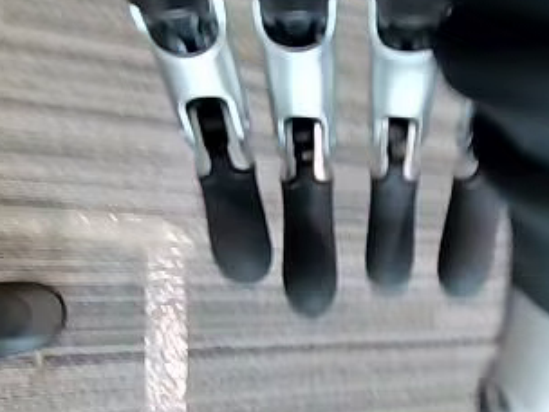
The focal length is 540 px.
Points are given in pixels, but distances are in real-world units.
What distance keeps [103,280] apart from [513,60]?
1.904ft

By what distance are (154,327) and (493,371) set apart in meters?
0.525

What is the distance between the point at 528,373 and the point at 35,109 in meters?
0.591

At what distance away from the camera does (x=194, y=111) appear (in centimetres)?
12.5

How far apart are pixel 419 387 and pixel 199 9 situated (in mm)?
672

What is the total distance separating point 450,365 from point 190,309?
355 mm

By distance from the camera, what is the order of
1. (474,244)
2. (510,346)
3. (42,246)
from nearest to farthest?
1. (510,346)
2. (474,244)
3. (42,246)

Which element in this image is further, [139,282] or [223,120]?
[139,282]

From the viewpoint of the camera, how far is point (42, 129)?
60.5 cm

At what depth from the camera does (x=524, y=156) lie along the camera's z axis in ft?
0.240

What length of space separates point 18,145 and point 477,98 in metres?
0.597

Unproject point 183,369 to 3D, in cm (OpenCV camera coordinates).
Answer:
(-9.7, 17.8, 60.2)

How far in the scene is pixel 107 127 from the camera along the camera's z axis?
24.59 inches

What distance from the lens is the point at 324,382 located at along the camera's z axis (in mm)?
644

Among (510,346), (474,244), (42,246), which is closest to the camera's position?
(510,346)

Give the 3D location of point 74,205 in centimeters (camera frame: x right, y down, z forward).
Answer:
(-19.7, 0.2, 60.2)

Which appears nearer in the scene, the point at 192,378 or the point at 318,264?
the point at 318,264

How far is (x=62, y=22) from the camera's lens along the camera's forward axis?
629 millimetres

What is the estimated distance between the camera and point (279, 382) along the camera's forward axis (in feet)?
2.063

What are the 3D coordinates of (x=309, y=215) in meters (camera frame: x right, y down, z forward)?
(0.010, 0.003, 0.143)

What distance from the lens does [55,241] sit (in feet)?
1.937

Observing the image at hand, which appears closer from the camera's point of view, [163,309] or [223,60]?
[223,60]

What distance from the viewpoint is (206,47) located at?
11.4 cm
